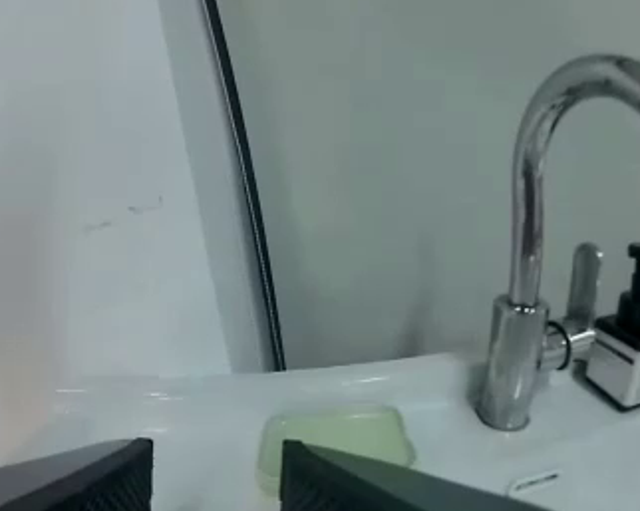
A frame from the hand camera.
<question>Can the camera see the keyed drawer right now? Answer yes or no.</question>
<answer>No.</answer>
<question>At which pixel can you see the soap dish, and how far away, in cm?</question>
<answer><336, 438>, 23.5 cm</answer>
<question>How far from the camera would you say pixel <350, 229> is, in cm?</question>
<answer>42.1 cm.</answer>
<question>Looking at this photo, is pixel <281, 207> or pixel <124, 327> farther from where the picture was taken?</question>
<answer>Pixel <281, 207>.</answer>
